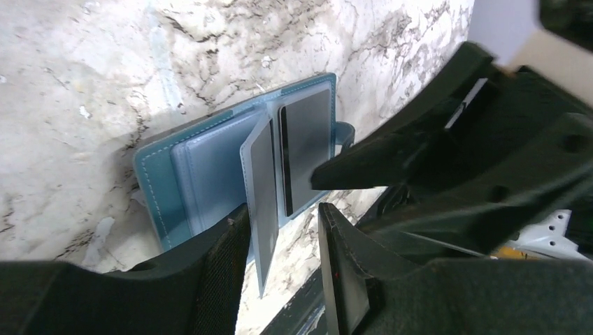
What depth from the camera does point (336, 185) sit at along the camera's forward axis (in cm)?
19.4

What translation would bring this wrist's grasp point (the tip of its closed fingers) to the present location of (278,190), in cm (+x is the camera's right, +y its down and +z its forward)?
(-0.7, -0.6, 5.6)

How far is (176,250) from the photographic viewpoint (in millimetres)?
87

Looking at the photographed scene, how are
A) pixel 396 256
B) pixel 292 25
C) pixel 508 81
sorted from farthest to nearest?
pixel 292 25
pixel 508 81
pixel 396 256

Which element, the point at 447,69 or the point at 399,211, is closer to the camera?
the point at 399,211

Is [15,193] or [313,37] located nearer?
[15,193]

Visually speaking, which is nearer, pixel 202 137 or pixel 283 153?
pixel 202 137

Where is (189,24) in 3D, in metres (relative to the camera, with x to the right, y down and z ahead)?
(-0.049, -0.066, 0.135)

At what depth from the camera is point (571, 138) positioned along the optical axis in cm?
12.1

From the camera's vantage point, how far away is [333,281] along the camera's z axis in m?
0.10

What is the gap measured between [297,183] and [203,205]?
0.278 feet

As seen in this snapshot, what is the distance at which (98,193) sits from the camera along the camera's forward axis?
0.12 metres

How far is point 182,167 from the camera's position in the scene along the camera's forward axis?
13.6 cm

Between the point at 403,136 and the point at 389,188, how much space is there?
0.26m

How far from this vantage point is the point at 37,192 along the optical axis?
108mm

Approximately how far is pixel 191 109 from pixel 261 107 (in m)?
0.04

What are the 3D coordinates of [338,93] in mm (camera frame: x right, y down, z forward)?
(32, -64, 251)

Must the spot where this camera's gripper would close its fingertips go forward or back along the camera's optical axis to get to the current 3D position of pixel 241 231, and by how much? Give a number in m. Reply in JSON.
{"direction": "back", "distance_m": 0.031}

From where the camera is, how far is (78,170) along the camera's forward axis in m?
0.12

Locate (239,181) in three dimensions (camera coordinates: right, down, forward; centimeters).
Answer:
(-3.3, 0.6, 16.8)

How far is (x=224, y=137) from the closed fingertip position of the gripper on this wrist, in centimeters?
4.6

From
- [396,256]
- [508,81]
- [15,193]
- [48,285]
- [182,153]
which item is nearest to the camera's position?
[48,285]

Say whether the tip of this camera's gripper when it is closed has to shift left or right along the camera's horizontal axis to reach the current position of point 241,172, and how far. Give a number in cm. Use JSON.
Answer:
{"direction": "left", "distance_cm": 2.5}

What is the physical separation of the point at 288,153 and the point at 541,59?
147 millimetres

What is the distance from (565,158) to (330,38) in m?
0.16

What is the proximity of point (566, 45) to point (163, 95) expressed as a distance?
0.19 meters

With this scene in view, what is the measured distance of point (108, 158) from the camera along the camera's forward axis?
0.405ft
